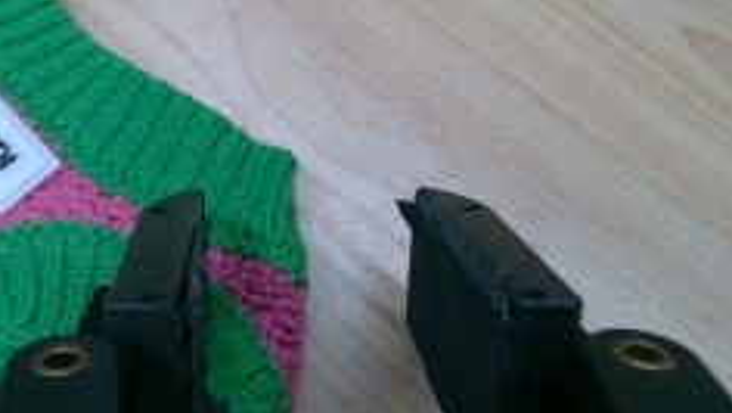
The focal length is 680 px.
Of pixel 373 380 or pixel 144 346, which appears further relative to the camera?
pixel 373 380

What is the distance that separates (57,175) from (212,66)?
1.82 inches

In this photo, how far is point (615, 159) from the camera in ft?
0.448

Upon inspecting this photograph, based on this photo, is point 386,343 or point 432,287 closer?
point 432,287

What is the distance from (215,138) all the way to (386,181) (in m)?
0.036

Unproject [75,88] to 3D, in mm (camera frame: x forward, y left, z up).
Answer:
(114, 52, 21)

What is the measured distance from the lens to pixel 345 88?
137 millimetres

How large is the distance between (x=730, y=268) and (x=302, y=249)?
0.076 metres

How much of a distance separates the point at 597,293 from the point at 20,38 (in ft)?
0.379

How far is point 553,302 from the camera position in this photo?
0.224 ft

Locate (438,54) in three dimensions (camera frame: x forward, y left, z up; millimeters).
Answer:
(143, -14, 31)

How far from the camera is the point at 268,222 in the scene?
0.336 feet

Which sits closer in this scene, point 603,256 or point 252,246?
point 252,246

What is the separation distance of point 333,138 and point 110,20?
2.22 inches

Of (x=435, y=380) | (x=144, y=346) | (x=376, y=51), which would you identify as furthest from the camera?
(x=376, y=51)

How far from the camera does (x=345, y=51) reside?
0.141 m

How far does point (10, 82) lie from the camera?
0.112 m

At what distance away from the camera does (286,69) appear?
138 millimetres

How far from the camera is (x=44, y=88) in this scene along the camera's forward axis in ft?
0.371

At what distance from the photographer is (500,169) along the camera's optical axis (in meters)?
0.134

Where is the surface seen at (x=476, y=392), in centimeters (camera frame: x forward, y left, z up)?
(7.5, -1.1, -2.0)

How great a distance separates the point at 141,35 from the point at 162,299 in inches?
3.55

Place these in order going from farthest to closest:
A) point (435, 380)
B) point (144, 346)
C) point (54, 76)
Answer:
point (54, 76) > point (435, 380) > point (144, 346)
